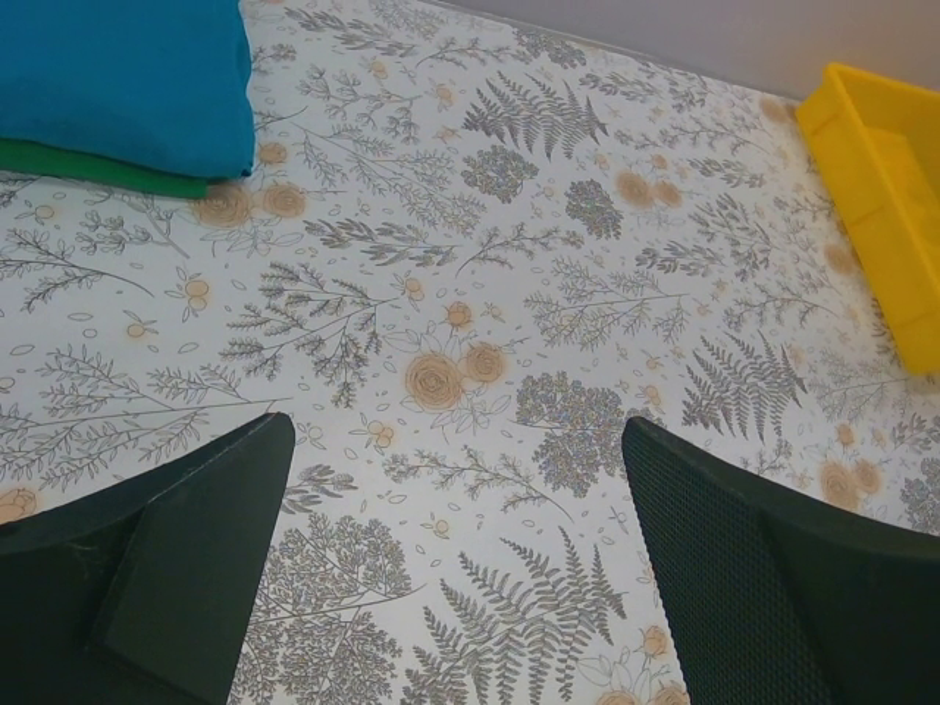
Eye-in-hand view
**The teal-blue shirt at (x=118, y=74): left or right of the hand?**
left

**How much further along its pointing direction must the tool tip go to reach the level of the bright green shirt at (x=103, y=171)? Answer in centimetres.**
21.7

**Is the bright green shirt at (x=103, y=171) to the gripper's left or to its right?**
left

